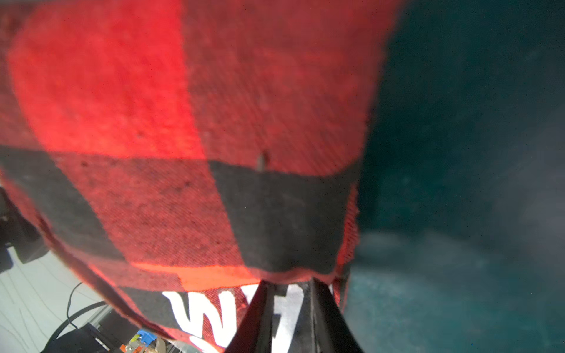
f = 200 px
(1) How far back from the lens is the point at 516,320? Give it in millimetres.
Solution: 67 mm, roughly.
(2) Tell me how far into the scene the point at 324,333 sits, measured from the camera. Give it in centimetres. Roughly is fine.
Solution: That's 7 cm.
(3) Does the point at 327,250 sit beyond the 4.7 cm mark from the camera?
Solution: yep
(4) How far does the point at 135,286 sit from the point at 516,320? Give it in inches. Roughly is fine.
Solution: My estimate is 7 in.
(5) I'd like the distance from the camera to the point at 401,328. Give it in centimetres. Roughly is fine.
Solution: Estimated at 10 cm.
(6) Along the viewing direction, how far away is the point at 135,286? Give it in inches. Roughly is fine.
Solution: About 4 in.
